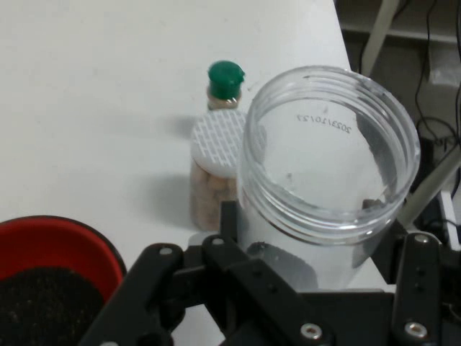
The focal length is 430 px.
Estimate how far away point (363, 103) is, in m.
0.174
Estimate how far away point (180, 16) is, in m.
0.653
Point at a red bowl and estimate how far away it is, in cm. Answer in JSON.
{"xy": [34, 241], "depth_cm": 38.0}
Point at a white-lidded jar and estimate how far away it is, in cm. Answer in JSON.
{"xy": [218, 131], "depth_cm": 37.1}
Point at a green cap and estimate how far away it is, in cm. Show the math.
Pixel: (226, 75)
Edges: (226, 61), (226, 99)
Size in the image = 99 - 61 = 38 px
Real size ≈ 3.8 cm
Depth = focal length * real size / size in the image = 430 * 3.8 / 38 = 43.0 cm
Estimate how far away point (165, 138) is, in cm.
51.4
